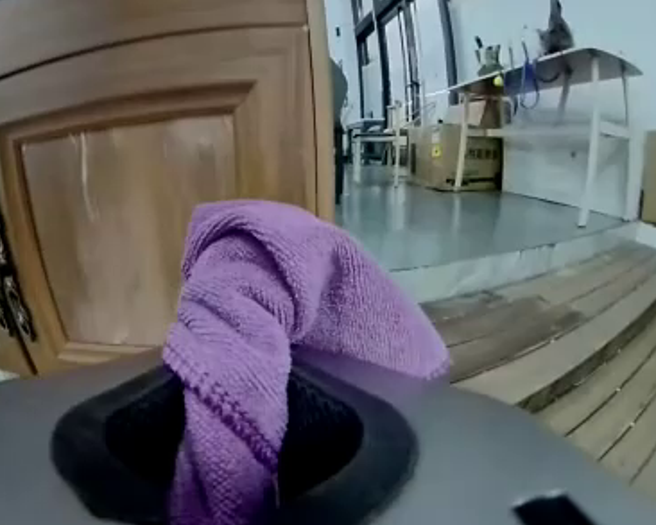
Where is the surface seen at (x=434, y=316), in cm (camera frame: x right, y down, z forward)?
(27.2, 13.8, 70.9)

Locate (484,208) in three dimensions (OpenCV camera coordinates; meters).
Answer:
(0.849, -0.256, 1.422)

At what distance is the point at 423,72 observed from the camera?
310.9 centimetres

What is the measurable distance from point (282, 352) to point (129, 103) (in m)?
0.168

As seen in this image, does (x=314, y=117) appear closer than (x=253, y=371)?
No

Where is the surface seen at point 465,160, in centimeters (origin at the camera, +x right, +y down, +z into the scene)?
(103.7, -70.0, 190.5)

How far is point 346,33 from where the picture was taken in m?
4.027

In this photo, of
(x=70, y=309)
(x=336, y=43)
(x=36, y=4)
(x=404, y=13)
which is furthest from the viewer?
(x=336, y=43)

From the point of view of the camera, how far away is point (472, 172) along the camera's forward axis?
1962 mm

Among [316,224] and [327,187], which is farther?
[327,187]

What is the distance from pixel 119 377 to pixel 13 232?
19.4 centimetres

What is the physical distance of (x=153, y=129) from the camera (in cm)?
13.3

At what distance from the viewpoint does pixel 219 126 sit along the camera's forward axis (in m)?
0.145

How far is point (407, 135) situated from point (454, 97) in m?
1.211

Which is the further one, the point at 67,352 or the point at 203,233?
the point at 67,352

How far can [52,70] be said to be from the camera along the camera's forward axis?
8.7 centimetres

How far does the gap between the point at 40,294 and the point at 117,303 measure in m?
0.075

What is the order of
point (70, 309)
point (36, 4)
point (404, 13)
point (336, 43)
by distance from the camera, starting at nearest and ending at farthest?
point (36, 4), point (70, 309), point (404, 13), point (336, 43)

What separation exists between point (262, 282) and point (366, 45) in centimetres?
560.5

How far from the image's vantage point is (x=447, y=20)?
7.897 ft

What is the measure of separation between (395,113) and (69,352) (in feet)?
8.344

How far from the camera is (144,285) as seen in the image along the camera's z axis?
173 millimetres

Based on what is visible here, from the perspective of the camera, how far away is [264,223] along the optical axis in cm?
9.7
